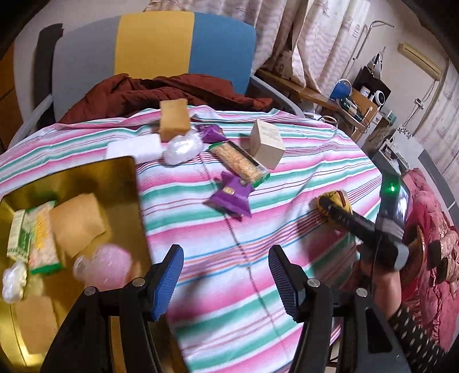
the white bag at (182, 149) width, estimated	0.043 meters.
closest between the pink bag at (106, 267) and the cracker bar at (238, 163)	The pink bag.
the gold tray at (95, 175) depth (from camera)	0.183 meters.
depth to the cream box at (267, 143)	0.284 meters.
